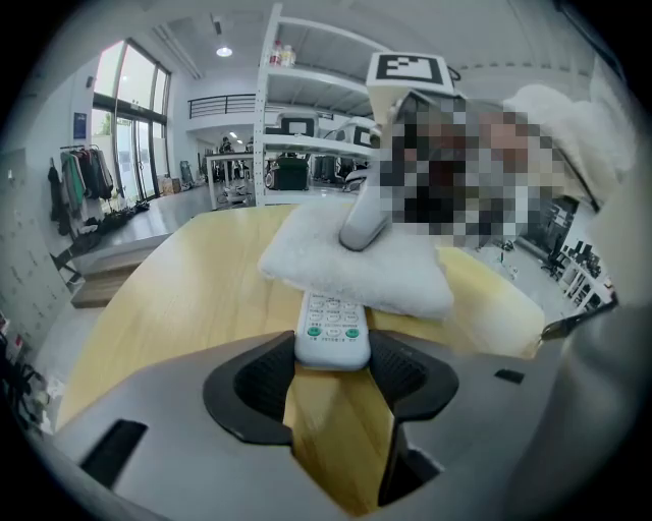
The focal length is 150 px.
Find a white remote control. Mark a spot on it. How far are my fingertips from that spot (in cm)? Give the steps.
Where the fingertips would meet: at (340, 329), depth ≈ 11.0 cm
White remote control: at (333, 331), depth ≈ 9.1 cm
Forward = object depth - fingertip depth = 9.1 - 11.0 = -1.9 cm
Right of the fingertips ≈ -0.6 cm
Down from the fingertips ≈ -0.8 cm
Total distance = √(forward² + right² + down²) = √((-1.9)² + (-0.6)² + (-0.8)²) = 2.1 cm
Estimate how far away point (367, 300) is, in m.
0.114
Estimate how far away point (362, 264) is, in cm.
12.0
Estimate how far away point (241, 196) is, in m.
2.036
